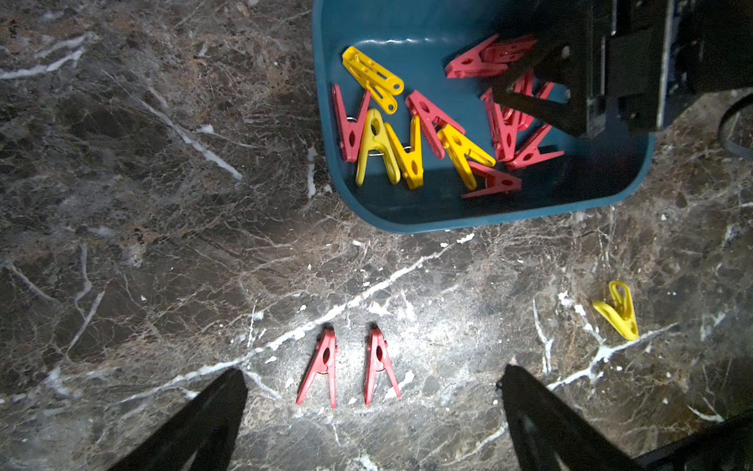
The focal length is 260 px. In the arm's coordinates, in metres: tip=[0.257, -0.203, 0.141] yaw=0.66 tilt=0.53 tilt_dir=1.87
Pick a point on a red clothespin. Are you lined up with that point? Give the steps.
Red clothespin: at (322, 364)
Going straight down, the gripper lands at: (339, 298)
Offset right in the image: about -0.014 m
Offset up in the image: about -0.044 m
Image right, in the arm's axes = (cos(yaw), sin(yaw)) = (cos(0.66), sin(0.66)) = (0.790, 0.613)
Image up, in the arm's axes = (-sin(yaw), cos(yaw)) = (-0.613, 0.790)
Move = offset right * image right + offset up * image up = -0.014 * (0.790, 0.613) + (-0.044) * (-0.613, 0.790) = (0.016, -0.043) m
Goal = tip + move = (0.257, -0.203) + (0.016, -0.043) = (0.273, -0.246) m
Distance to move = sqrt(0.016^2 + (-0.043)^2) = 0.046 m
Lined up (within 0.02 m)? 0.046 >= 0.02, so no
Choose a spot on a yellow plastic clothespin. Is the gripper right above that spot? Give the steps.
Yellow plastic clothespin: at (621, 314)
Going straight down, the gripper lands at: (339, 298)
Offset right in the image: about 0.281 m
Offset up in the image: about -0.027 m
Image right, in the arm's axes = (cos(yaw), sin(yaw)) = (cos(0.66), sin(0.66)) = (0.790, 0.613)
Image up, in the arm's axes = (-sin(yaw), cos(yaw)) = (-0.613, 0.790)
Move = offset right * image right + offset up * image up = 0.281 * (0.790, 0.613) + (-0.027) * (-0.613, 0.790) = (0.239, 0.151) m
Goal = tip + move = (0.257, -0.203) + (0.239, 0.151) = (0.496, -0.052) m
Distance to move = sqrt(0.239^2 + 0.151^2) = 0.283 m
Lined up (within 0.02 m)? 0.283 >= 0.02, so no
